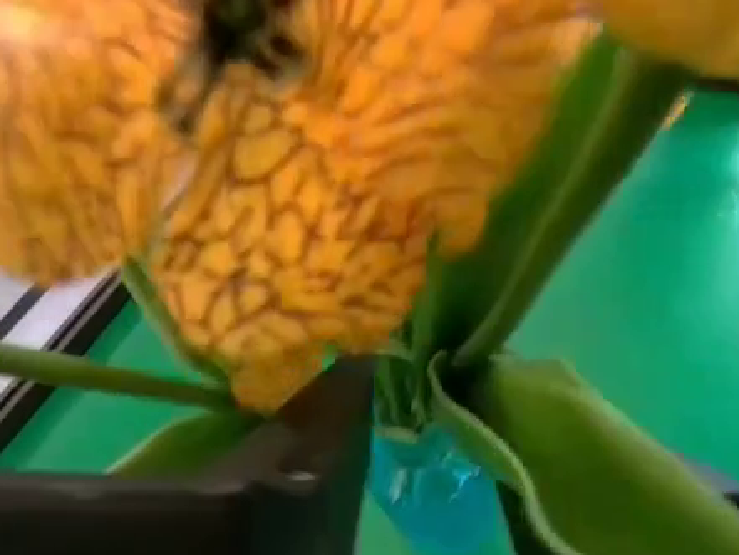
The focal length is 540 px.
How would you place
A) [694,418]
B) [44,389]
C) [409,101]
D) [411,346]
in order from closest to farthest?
[409,101], [411,346], [694,418], [44,389]

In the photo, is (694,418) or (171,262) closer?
(171,262)

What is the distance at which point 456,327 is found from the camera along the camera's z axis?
0.093m

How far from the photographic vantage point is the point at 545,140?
74 millimetres

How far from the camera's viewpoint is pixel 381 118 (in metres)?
0.076

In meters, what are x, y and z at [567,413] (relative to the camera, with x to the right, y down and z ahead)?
(0.027, 0.019, 0.074)

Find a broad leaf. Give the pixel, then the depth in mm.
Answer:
(580, 463), 63 mm

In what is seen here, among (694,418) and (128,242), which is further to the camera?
(694,418)

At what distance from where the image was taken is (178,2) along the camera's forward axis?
74mm

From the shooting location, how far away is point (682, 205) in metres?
0.387

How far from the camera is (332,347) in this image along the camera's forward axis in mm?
89

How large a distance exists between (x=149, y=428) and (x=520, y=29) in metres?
0.370

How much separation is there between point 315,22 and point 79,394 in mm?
401

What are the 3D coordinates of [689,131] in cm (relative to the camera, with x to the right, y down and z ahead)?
(25.3, -11.5, 42.7)

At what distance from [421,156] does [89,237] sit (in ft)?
0.168

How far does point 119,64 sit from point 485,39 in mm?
49

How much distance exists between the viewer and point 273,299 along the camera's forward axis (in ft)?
0.280

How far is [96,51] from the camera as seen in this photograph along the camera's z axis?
0.238ft
